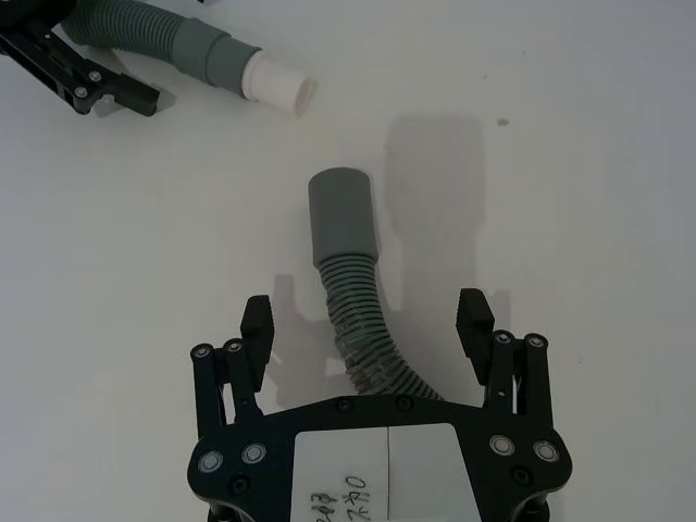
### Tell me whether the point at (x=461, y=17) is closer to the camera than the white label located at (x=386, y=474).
no

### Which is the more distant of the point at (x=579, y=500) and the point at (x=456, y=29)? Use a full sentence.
Of the point at (x=579, y=500) and the point at (x=456, y=29), the camera is farther from the point at (x=456, y=29).

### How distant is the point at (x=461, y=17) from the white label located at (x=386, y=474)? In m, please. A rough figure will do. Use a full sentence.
The distance of the white label located at (x=386, y=474) from the point at (x=461, y=17) is about 0.24 m.

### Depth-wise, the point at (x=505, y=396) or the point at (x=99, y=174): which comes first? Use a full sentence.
Of the point at (x=99, y=174) and the point at (x=505, y=396), the one nearer the lens is the point at (x=505, y=396).

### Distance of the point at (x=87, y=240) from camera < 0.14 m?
no

